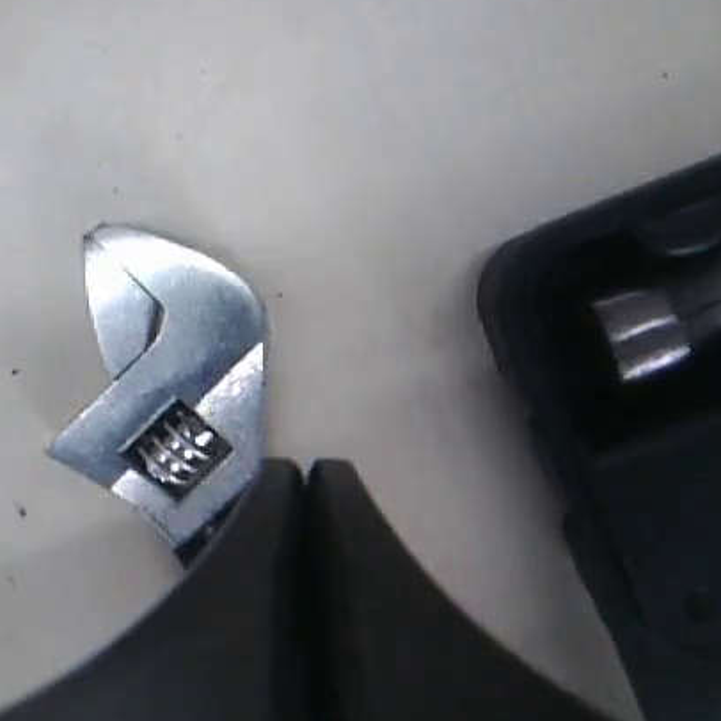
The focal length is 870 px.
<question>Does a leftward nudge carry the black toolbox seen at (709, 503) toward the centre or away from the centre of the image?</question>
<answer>Toward the centre.</answer>
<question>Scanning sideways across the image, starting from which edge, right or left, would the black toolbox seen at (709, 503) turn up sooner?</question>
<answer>Right.</answer>
